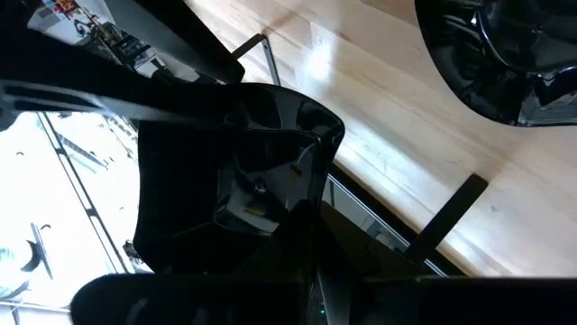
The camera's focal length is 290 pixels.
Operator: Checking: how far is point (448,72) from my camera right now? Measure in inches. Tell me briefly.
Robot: Approximately 6.8 in.
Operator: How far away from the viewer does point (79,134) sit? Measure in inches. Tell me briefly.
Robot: It's about 139.7 in away.
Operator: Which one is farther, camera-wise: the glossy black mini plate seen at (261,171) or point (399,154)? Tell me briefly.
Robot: It would be point (399,154).
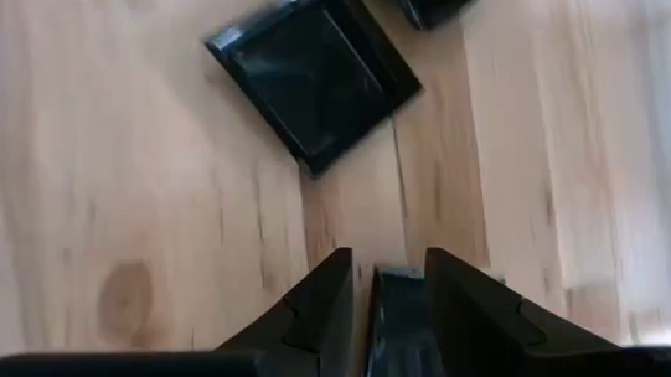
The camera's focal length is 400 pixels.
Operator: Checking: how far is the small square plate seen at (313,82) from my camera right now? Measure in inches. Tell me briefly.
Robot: Approximately 6.3 in.
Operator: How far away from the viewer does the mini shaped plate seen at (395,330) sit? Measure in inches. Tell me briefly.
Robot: It's about 6.3 in away.
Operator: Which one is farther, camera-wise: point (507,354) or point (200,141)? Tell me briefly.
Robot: It would be point (200,141).
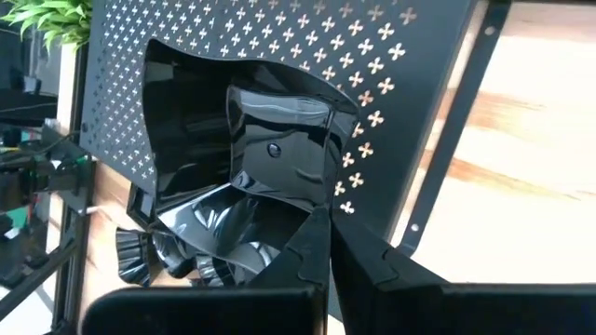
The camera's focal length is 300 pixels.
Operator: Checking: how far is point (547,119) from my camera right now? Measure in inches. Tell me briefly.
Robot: Approximately 8.6 in.
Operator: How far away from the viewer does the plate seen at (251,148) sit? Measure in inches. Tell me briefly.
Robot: It's about 5.5 in away.
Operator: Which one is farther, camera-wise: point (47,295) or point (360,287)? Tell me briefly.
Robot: It would be point (47,295).
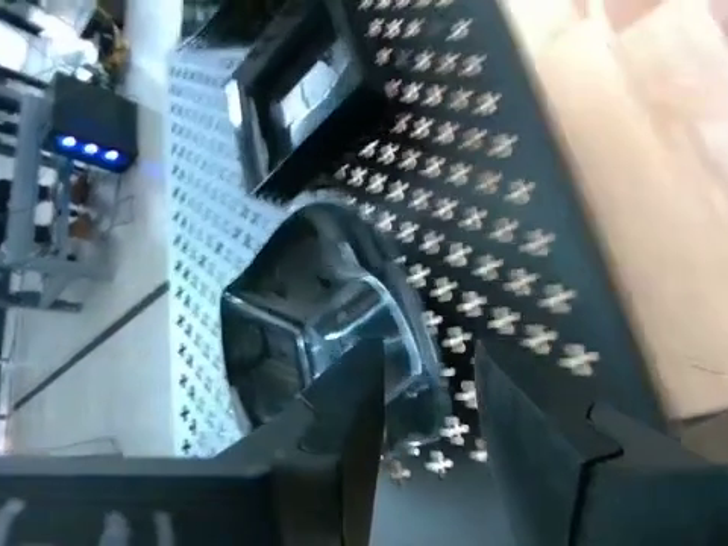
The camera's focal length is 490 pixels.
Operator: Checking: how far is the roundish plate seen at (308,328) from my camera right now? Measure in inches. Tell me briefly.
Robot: Approximately 5.5 in.
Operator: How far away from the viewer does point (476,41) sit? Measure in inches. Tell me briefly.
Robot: It's about 6.0 in away.
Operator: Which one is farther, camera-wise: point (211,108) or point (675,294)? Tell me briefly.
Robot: It would be point (211,108).
